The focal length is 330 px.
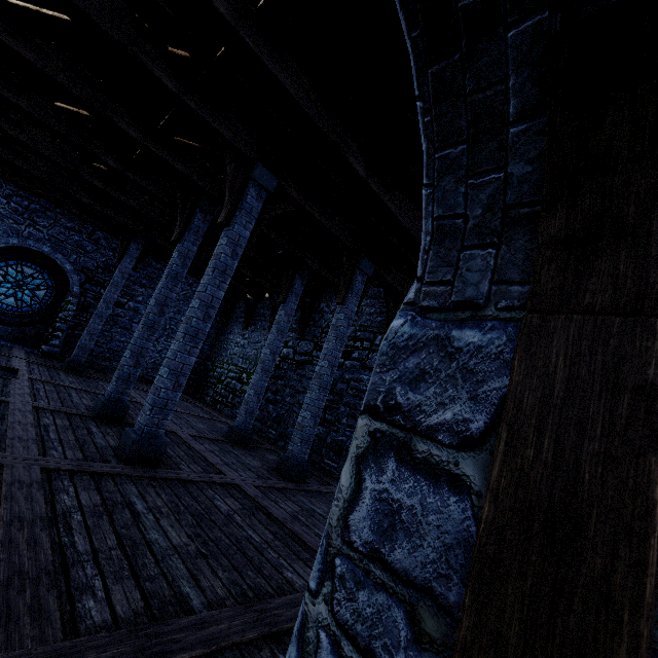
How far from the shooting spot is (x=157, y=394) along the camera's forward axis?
17.0ft

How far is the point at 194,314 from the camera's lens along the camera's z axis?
5492mm

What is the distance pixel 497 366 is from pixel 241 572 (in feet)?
10.6

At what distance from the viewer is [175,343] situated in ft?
17.9

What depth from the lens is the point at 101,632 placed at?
2020 millimetres

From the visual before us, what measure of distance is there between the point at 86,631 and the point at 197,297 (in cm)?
437

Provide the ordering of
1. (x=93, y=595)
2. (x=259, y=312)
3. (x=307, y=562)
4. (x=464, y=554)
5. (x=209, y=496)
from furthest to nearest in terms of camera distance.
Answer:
1. (x=259, y=312)
2. (x=209, y=496)
3. (x=307, y=562)
4. (x=93, y=595)
5. (x=464, y=554)

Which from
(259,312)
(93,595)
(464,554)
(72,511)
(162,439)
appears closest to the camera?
(464,554)

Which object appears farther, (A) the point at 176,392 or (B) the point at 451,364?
(A) the point at 176,392

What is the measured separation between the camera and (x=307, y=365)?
12000mm

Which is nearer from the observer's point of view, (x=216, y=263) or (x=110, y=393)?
(x=216, y=263)

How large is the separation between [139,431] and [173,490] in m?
1.18

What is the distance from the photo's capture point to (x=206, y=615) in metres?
2.40

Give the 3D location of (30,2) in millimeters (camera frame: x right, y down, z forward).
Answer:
(-4571, -4996, 5035)

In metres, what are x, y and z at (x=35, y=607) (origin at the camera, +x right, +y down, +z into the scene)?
(-1.78, 1.69, 2.00)

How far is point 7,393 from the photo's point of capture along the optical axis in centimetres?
630

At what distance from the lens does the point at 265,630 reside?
2453 mm

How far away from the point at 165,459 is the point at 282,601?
3676 mm

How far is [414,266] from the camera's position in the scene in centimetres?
877

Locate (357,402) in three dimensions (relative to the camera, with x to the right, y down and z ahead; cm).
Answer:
(80, 207, 928)

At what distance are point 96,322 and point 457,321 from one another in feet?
44.2

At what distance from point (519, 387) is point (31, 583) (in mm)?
3171

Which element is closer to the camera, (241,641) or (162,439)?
(241,641)
